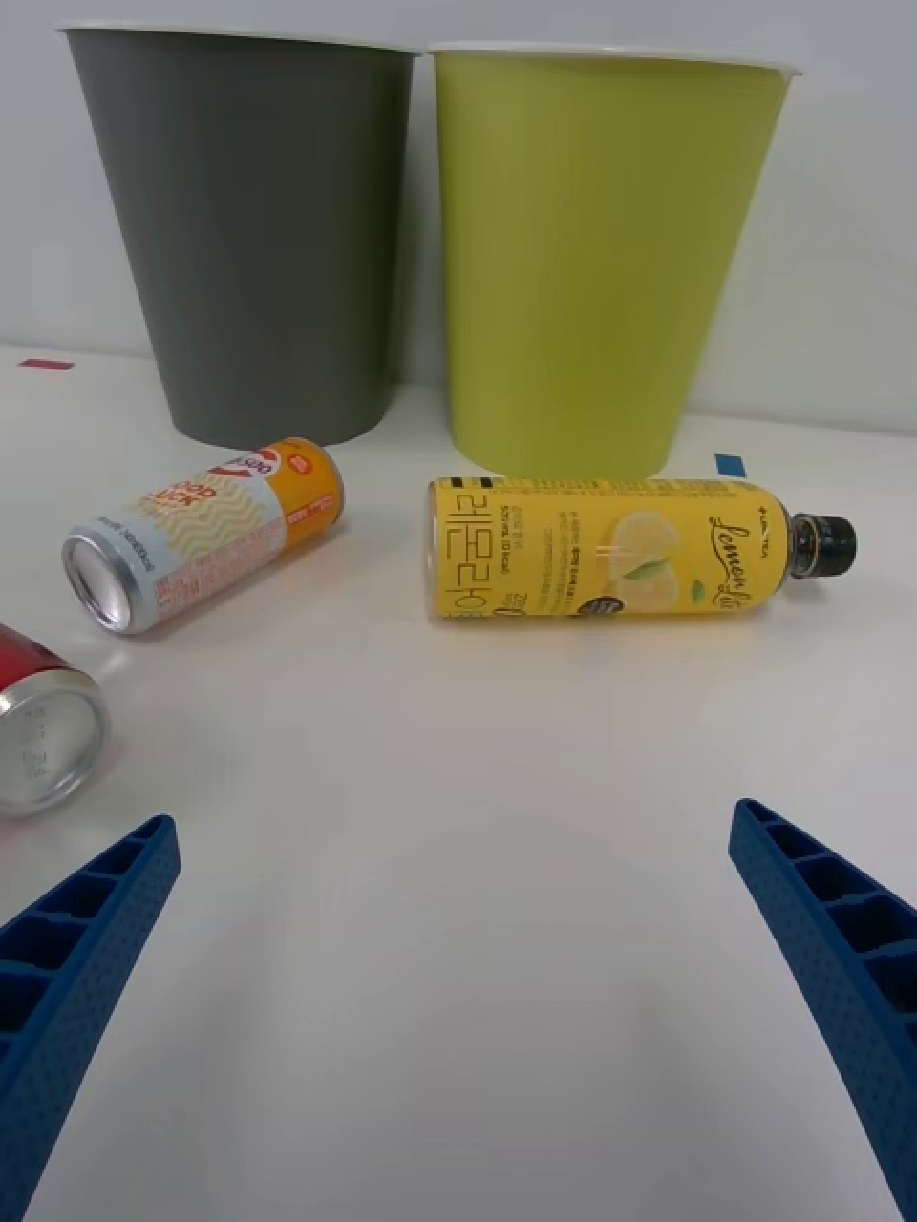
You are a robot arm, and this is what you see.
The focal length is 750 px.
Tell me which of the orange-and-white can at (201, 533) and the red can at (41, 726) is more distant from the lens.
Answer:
The orange-and-white can.
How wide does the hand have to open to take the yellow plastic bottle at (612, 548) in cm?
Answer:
About 6.2 cm.
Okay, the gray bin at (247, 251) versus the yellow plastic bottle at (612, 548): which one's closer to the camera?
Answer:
The yellow plastic bottle.
